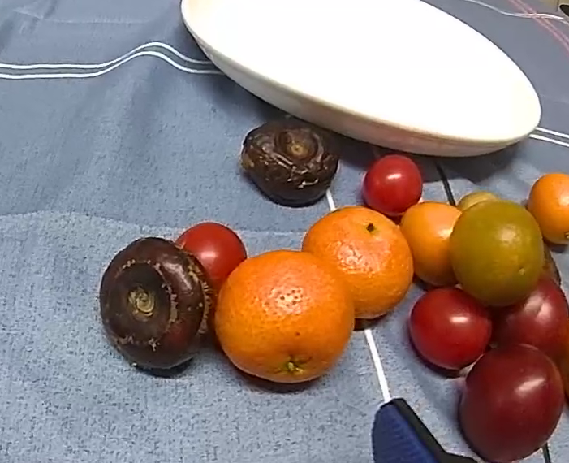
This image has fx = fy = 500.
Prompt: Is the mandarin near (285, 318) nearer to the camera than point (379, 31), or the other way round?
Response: The mandarin near (285, 318).

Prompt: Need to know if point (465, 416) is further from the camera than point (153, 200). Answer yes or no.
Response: No.

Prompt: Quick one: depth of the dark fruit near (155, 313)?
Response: 150 millimetres.

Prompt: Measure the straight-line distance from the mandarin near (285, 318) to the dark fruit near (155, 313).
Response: 41 millimetres.

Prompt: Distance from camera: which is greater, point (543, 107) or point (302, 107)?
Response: Point (543, 107).

